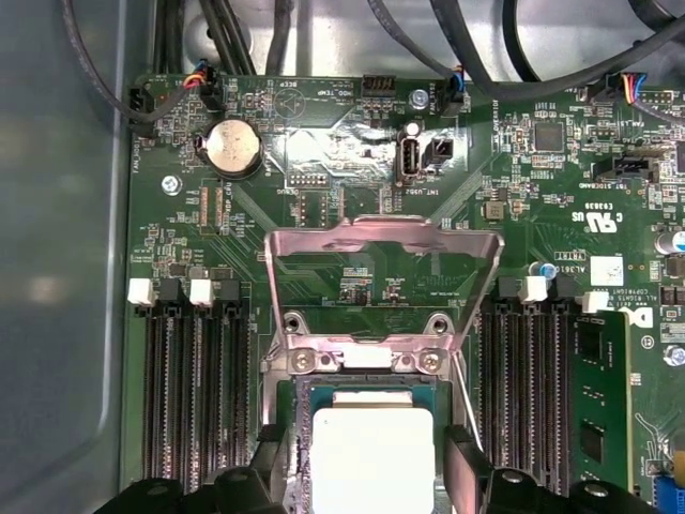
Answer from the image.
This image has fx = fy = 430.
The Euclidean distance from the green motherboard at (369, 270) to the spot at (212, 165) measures three inches.
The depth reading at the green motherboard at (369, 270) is six inches.
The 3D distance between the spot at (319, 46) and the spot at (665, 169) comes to six inches.
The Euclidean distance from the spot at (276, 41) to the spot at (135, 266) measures four inches.
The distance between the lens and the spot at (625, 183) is seven inches.
